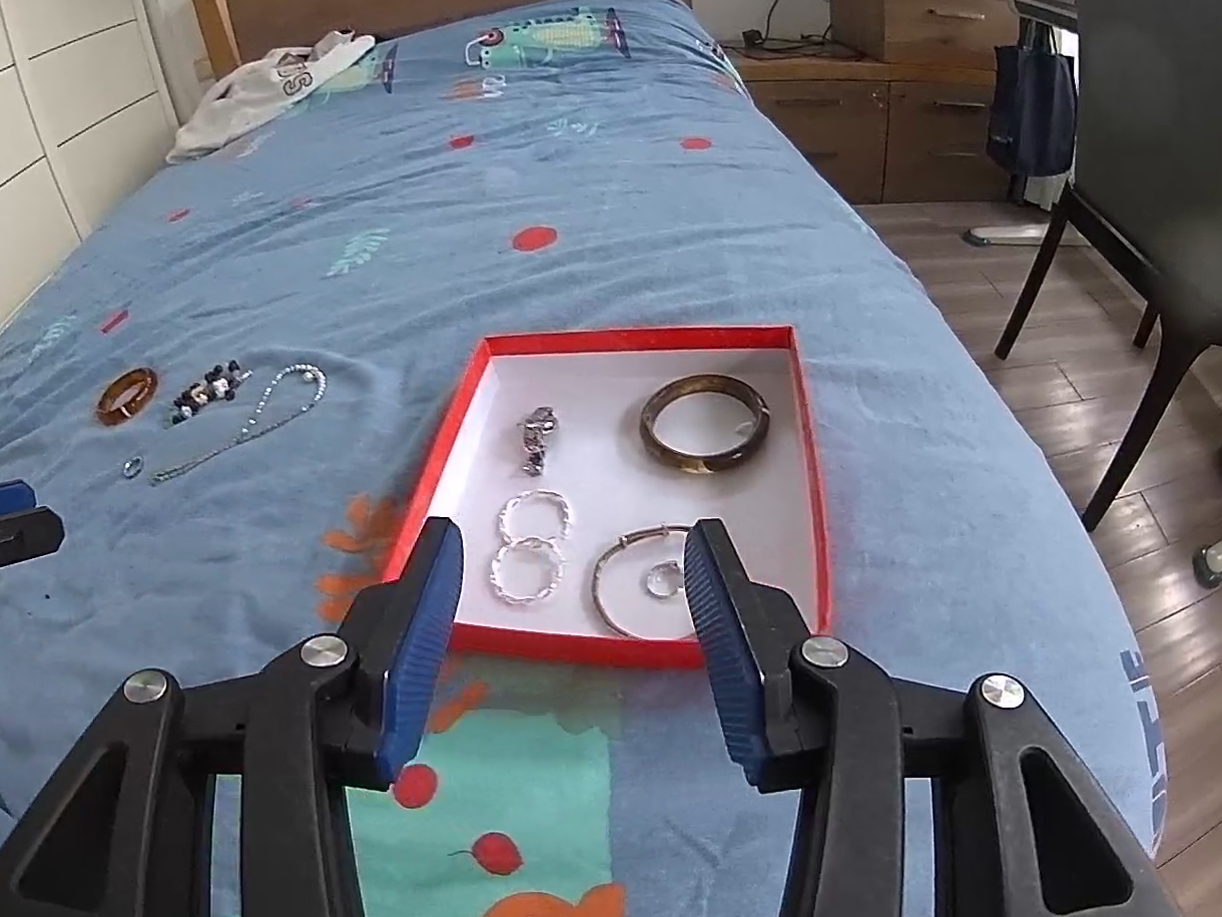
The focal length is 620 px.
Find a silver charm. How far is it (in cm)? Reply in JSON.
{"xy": [537, 439], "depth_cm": 37.2}
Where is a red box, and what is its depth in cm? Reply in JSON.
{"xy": [810, 474], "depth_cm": 28.8}
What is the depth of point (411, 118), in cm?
105.8
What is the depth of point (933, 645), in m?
0.23
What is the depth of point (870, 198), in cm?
159.3
